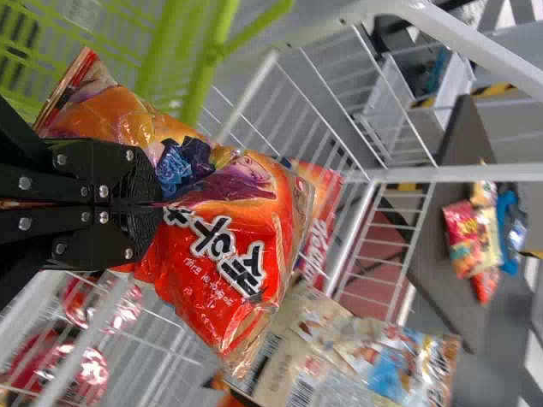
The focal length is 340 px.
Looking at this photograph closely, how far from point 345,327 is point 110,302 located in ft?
0.73

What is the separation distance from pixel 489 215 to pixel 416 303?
62.84 inches

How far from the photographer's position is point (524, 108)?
144.4 centimetres

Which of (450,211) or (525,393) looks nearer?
(450,211)

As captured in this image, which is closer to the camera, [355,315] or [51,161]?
[51,161]

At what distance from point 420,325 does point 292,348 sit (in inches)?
105.28

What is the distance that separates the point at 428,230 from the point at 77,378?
0.96m

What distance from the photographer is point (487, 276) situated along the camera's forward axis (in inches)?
50.04

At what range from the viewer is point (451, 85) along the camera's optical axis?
1782mm

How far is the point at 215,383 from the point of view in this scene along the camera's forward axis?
33.1 centimetres

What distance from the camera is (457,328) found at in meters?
1.20

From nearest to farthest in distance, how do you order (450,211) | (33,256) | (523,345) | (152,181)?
(33,256) → (152,181) → (450,211) → (523,345)

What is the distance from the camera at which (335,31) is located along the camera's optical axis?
1.096ft

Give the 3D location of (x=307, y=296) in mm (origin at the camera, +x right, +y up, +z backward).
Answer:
(41, -103, -374)

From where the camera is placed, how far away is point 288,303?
369 mm

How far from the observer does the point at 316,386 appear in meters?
0.30

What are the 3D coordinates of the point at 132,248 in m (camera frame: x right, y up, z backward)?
(-0.061, -0.020, -0.148)

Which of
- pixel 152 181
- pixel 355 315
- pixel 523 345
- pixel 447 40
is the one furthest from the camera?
pixel 523 345

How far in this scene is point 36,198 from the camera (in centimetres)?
10.1

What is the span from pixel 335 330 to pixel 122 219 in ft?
0.85

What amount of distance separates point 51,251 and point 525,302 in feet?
18.62

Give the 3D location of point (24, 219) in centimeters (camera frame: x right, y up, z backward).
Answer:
(-6.9, -0.4, -9.4)

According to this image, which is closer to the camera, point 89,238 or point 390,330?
point 89,238
